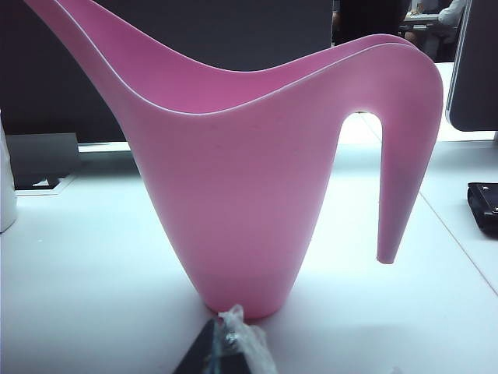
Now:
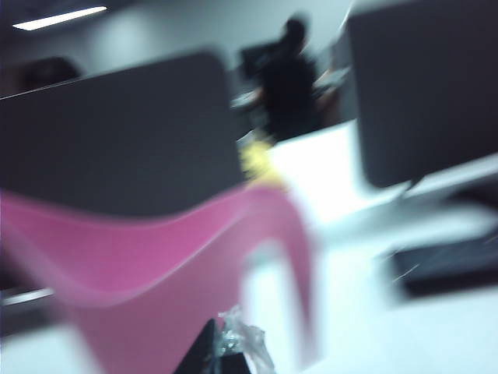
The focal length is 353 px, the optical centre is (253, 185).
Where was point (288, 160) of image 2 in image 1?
hidden
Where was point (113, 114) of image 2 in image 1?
out of view
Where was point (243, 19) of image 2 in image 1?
out of view
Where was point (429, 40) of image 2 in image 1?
out of view
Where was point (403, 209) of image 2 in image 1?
out of view
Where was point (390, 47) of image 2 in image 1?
out of view
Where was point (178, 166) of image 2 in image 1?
[259, 44]
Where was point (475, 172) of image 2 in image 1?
out of view
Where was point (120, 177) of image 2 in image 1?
[195, 42]
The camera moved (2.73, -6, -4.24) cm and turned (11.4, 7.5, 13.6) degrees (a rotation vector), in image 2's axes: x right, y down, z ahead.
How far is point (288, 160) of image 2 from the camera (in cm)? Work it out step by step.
Match in image 1: hidden, so can't triangulate
Depth by eye ~ 117.2 cm
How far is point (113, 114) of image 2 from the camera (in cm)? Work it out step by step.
Match in image 1: out of view, so can't triangulate
Depth by eye ~ 56.7 cm
